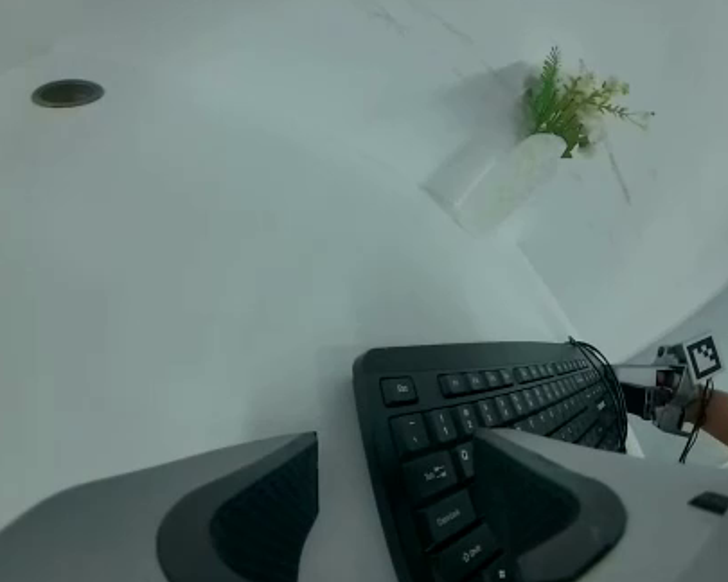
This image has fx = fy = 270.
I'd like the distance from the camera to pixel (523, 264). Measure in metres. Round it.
0.55 m
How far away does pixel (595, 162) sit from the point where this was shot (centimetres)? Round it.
44 cm
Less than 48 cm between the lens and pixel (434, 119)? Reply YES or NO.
YES
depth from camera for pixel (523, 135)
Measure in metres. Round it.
0.37 m
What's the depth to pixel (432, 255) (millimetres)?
310 mm
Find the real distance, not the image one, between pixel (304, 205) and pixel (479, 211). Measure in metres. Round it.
0.28 m
